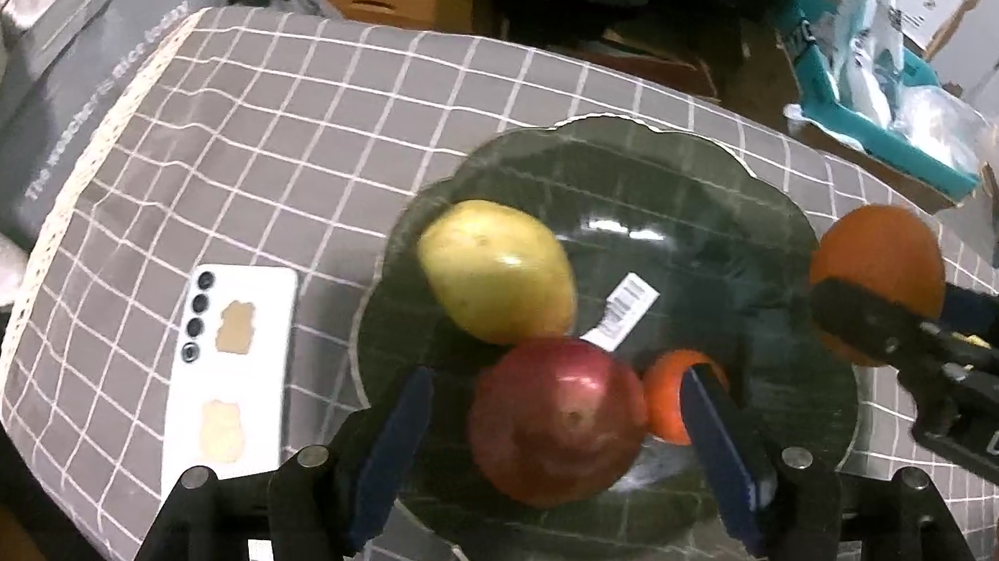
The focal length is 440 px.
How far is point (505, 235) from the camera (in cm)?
18.1
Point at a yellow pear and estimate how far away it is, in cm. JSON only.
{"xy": [498, 269], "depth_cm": 17.8}
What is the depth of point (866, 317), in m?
0.108
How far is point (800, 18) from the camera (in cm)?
45.0
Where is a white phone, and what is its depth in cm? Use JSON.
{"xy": [230, 365], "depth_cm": 17.8}
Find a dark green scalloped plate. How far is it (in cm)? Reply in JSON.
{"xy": [665, 207], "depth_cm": 25.1}
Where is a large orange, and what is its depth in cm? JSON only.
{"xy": [885, 249], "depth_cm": 11.5}
